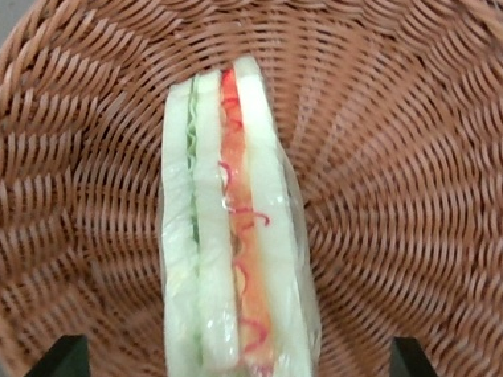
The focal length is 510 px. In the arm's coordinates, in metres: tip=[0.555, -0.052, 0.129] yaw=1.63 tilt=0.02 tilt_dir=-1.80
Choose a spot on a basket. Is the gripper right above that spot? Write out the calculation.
Basket: at (450, 189)
Going straight down, the gripper lands at: (244, 337)
Offset right in the picture ≈ 0.101 m
Offset up in the picture ≈ 0.028 m
Picture right, in the arm's axes = (cos(yaw), sin(yaw)) = (cos(1.63), sin(1.63)) = (-0.059, 0.998)
Picture up, in the arm's axes = (-sin(yaw), cos(yaw)) = (-0.998, -0.059)
Move = offset right * picture right + offset up * picture up = 0.101 * (-0.059, 0.998) + 0.028 * (-0.998, -0.059) = (-0.034, 0.099) m
Target = tip + move = (0.555, -0.052) + (-0.034, 0.099) = (0.521, 0.047) m
Length of the move = sqrt((-0.034)^2 + 0.099^2) = 0.105 m
Lined up (within 0.02 m)? 0.105 >= 0.02, so no
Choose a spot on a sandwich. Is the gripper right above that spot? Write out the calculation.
Sandwich: at (236, 259)
Going straight down, the gripper lands at: (244, 337)
Offset right in the picture ≈ -0.004 m
Offset up in the picture ≈ 0.020 m
Picture right, in the arm's axes = (cos(yaw), sin(yaw)) = (cos(1.63), sin(1.63)) = (-0.059, 0.998)
Picture up, in the arm's axes = (-sin(yaw), cos(yaw)) = (-0.998, -0.059)
Move = offset right * picture right + offset up * picture up = -0.004 * (-0.059, 0.998) + 0.020 * (-0.998, -0.059) = (-0.020, -0.005) m
Target = tip + move = (0.555, -0.052) + (-0.020, -0.005) = (0.535, -0.057) m
Length of the move = sqrt((-0.020)^2 + (-0.005)^2) = 0.021 m
Lined up (within 0.02 m)? 0.021 >= 0.02, so no
